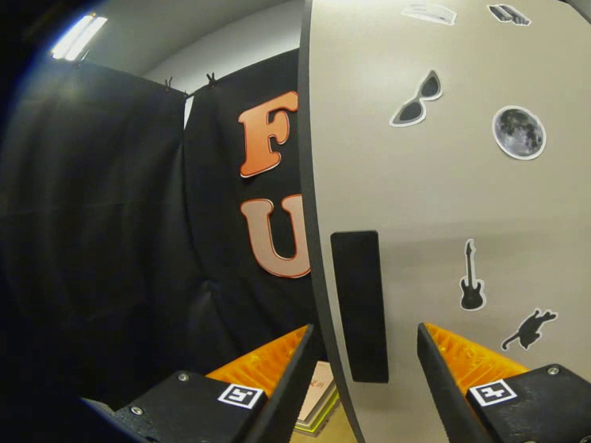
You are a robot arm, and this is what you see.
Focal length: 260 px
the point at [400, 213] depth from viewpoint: 17.1 centimetres
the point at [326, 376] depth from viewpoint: 50.7 centimetres
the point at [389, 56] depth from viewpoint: 16.3 centimetres
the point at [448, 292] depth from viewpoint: 15.7 centimetres
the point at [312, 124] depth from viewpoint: 19.9 centimetres
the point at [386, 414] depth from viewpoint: 18.8 centimetres
